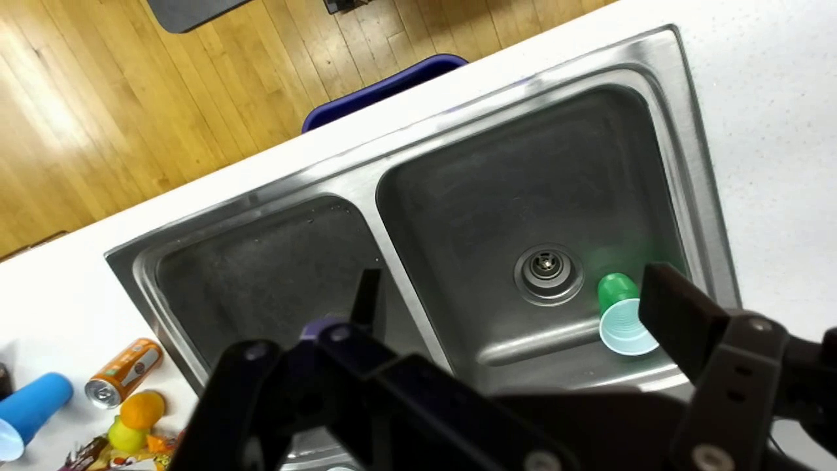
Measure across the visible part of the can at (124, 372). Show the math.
Physical span ~ 5.6 cm
Opposite edges: (111, 359), (137, 386)
Apparent span = sqrt((137 - 111)**2 + (386 - 359)**2) = 37 px
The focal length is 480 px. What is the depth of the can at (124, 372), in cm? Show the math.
Distance from the camera = focal length * physical span / apparent span = 480 * 5.6 / 37 = 72.6 cm
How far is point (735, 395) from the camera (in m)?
0.09
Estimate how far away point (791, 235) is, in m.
0.57
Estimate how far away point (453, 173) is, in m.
0.73
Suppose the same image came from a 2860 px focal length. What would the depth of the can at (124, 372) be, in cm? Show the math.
Distance from the camera = focal length * physical span / apparent span = 2860 * 5.6 / 37 = 432.9 cm
